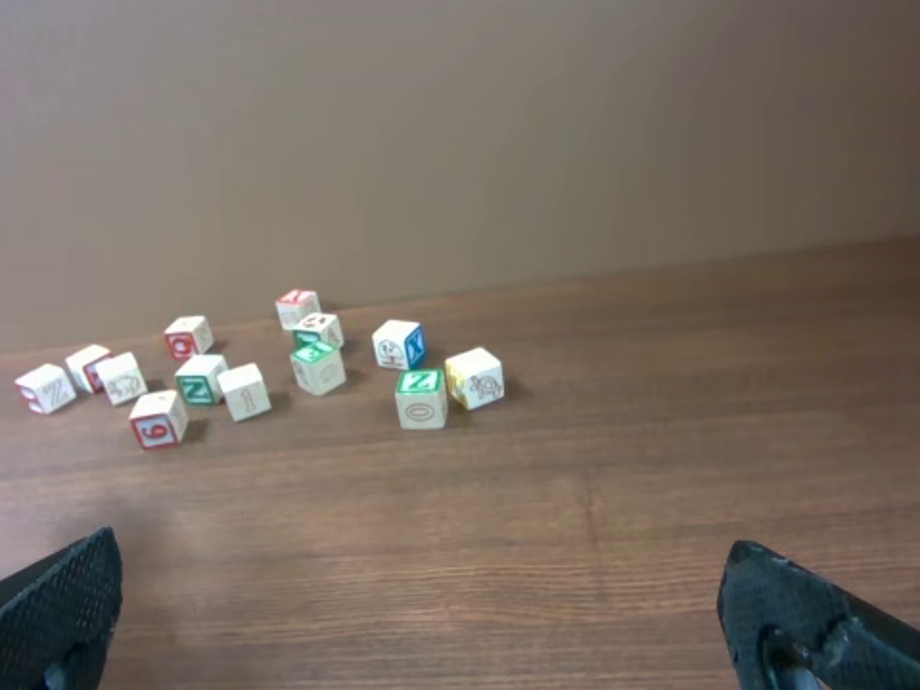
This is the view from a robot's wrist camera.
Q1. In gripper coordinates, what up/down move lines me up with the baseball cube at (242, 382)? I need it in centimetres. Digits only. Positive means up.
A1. -15.2

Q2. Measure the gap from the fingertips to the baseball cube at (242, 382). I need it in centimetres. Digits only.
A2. 40.1

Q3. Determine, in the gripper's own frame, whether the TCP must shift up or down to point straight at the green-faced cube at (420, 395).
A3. down

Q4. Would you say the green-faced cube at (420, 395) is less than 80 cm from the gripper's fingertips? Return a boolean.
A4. True

